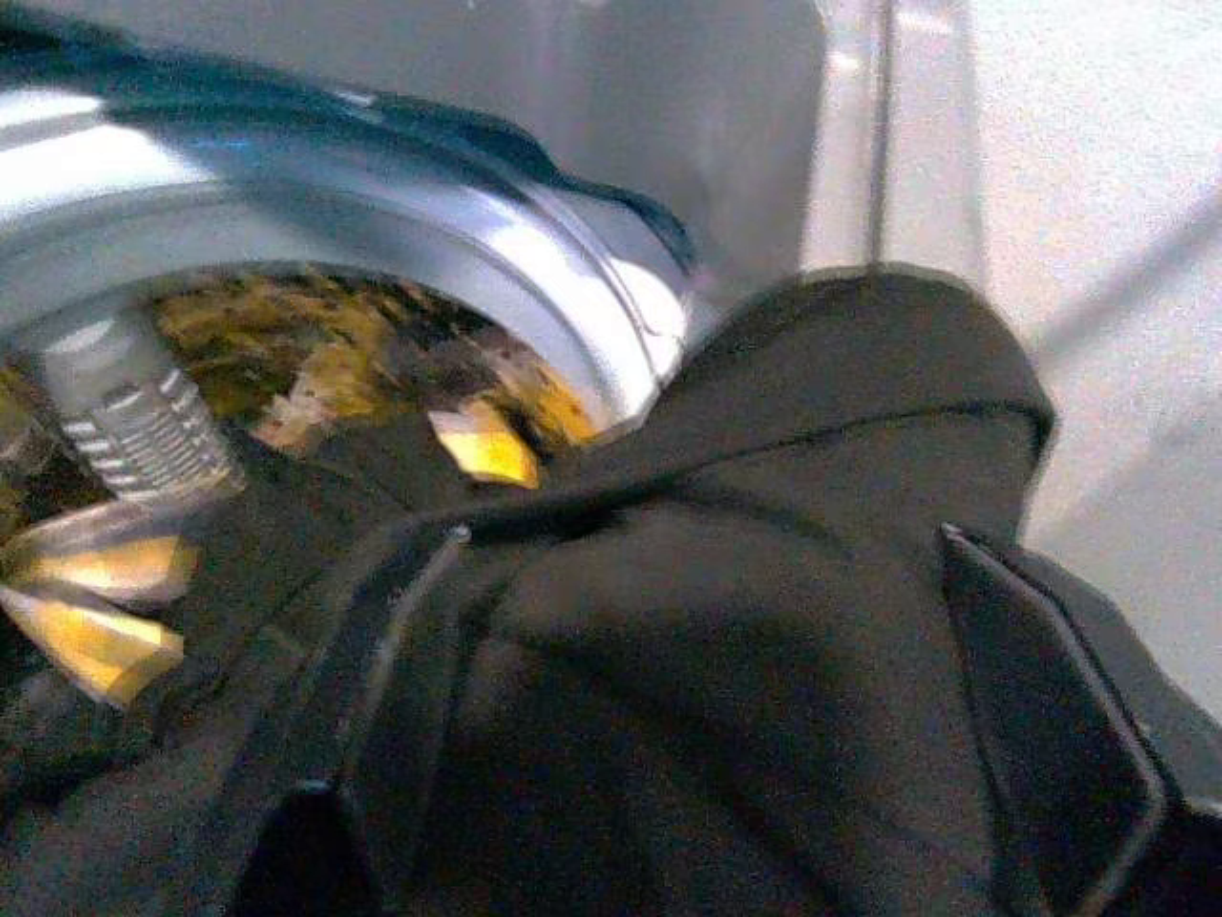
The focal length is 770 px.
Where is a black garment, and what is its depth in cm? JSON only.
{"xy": [711, 715], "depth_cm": 9.2}
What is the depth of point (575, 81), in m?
0.253
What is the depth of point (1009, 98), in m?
0.401
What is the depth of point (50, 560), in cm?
44.1
